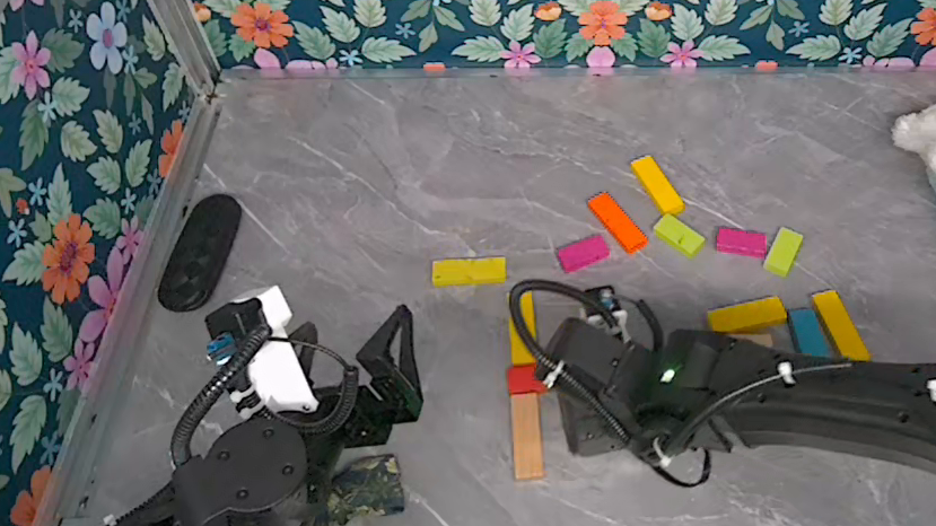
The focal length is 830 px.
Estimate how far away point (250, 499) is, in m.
0.465
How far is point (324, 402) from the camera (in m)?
0.581
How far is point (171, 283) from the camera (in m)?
0.976
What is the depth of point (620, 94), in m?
1.220
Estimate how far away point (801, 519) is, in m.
0.835
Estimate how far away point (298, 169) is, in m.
1.120
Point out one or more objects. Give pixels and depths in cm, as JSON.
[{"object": "yellow block at back", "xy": [654, 180], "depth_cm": 109.4}, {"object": "yellow flat block", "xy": [491, 270], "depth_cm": 101.4}, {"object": "black oval case", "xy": [203, 245], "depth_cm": 100.8}, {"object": "floral patterned pouch", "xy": [381, 485], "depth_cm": 83.4}]
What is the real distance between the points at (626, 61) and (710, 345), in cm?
70.8
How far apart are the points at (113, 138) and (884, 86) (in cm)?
106.1
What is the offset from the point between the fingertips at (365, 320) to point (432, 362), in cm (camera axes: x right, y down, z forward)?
1.7, 10.1, 25.2
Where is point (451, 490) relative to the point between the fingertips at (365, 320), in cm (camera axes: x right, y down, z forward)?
4.8, 21.3, 17.6
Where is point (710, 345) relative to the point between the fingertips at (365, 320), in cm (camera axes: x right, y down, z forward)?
27.1, 0.4, -7.4
